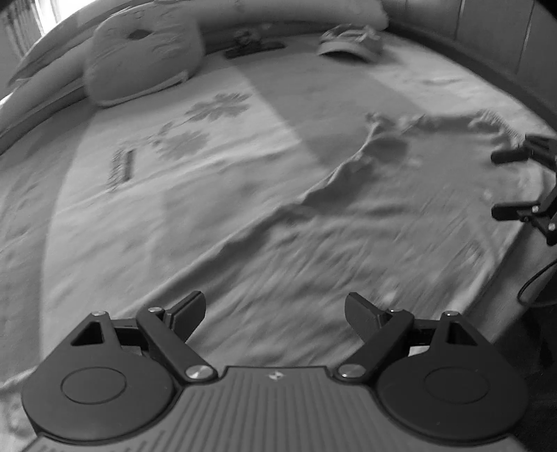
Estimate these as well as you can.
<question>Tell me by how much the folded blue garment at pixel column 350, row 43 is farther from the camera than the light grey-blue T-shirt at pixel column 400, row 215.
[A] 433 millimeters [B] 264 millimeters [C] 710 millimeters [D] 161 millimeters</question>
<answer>[B]</answer>
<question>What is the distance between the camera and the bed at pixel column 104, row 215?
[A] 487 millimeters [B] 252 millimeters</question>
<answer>[B]</answer>
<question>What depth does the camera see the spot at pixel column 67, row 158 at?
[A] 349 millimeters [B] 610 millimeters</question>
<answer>[A]</answer>
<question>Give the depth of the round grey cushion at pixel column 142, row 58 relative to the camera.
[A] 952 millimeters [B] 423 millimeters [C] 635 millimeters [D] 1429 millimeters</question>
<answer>[B]</answer>
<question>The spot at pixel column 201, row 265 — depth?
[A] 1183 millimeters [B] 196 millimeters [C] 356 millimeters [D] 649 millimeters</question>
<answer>[B]</answer>
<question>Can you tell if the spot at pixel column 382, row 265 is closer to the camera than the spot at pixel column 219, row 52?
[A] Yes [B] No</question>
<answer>[A]</answer>
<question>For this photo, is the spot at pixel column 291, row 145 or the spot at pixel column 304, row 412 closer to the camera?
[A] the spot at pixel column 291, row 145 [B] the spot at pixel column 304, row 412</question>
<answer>[B]</answer>
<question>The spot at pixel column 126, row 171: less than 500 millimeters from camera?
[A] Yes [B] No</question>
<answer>[A]</answer>
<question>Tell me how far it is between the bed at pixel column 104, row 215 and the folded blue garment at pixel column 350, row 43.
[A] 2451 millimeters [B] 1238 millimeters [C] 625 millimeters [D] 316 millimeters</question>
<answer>[C]</answer>
